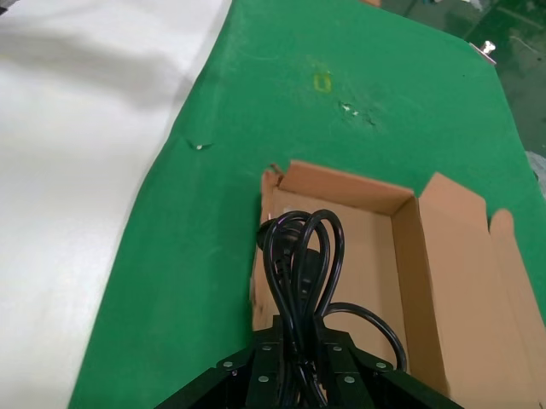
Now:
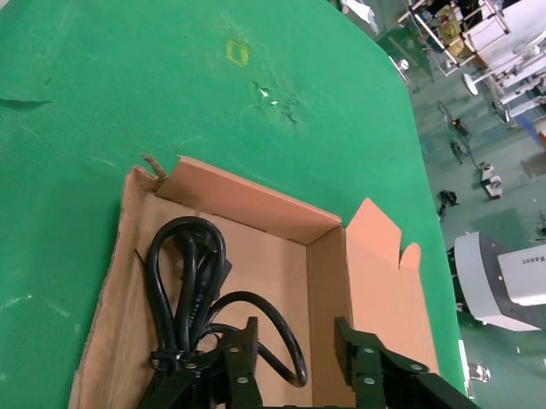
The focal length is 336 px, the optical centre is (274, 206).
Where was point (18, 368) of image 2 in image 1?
[221, 282]
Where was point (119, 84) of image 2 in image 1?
[248, 125]
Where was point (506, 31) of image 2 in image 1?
out of view
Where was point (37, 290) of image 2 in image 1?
[224, 245]
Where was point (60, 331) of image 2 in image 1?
[238, 266]
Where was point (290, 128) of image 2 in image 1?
[371, 130]
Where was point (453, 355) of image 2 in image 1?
out of view
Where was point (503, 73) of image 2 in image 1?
out of view
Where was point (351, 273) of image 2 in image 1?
[425, 230]
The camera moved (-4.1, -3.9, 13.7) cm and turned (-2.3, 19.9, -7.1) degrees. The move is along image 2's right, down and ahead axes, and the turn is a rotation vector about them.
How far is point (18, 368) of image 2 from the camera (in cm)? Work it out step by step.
Same point in image 1: (221, 282)
Lens distortion: small
Corrected for the turn = (221, 282) rotated by (2.3, -19.9, 7.1) degrees = (80, 261)
Parallax in y = 261 - 368 = -107 px
Pixels from centre = 261 - 206 = 55 px
Depth = (focal length * move down - pixels from centre * move ahead) / parallax = (336 * (-3.9) - 55 * 13.7) / (-107) = (-1310.4 - 753.5) / (-107) = -2063.9 / (-107) = 19.3 cm
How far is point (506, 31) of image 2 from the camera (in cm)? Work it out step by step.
Same point in image 1: out of view, so can't triangulate
Depth ≈ 398.1 cm
